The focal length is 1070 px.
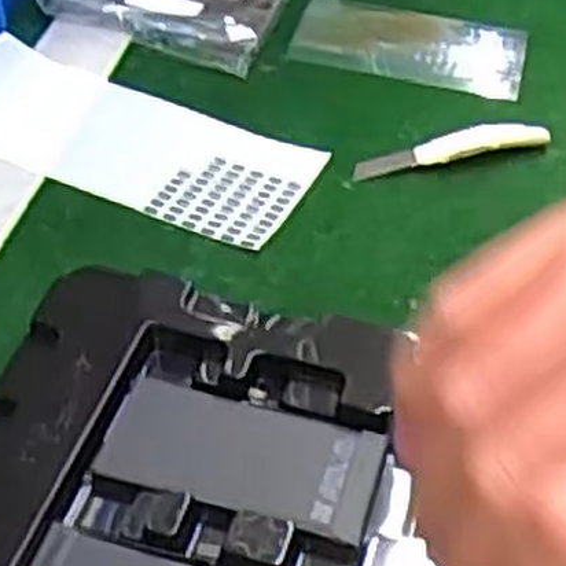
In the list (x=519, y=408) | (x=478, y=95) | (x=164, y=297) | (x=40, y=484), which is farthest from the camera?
(x=478, y=95)

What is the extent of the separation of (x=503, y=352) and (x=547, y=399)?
0.55 inches

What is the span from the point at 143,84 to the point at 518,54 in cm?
17.8

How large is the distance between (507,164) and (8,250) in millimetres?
203

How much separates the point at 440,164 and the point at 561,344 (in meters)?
0.244

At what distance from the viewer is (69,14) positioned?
496 millimetres

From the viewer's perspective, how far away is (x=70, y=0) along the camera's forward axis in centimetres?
49.7

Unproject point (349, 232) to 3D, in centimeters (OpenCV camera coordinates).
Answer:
(2.6, -2.0, 41.7)

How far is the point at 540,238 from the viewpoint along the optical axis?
222 mm

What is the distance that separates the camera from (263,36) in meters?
0.497

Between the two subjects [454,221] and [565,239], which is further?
[454,221]

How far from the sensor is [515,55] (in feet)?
1.649

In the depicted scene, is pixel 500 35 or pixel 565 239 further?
pixel 500 35

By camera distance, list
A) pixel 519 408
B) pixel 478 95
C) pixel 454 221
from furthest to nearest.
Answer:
pixel 478 95 → pixel 454 221 → pixel 519 408

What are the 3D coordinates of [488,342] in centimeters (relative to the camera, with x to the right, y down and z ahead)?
(4.1, 1.2, 21.2)

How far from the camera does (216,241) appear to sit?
411 millimetres

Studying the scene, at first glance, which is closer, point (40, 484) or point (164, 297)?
point (40, 484)

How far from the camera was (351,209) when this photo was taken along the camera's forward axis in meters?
0.426

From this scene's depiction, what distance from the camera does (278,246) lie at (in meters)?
0.407

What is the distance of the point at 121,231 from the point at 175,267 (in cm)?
2.5

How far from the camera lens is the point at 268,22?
50.6 cm

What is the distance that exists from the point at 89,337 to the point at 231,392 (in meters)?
0.045

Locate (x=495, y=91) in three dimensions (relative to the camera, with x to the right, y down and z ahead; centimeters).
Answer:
(9.7, -8.8, 48.6)
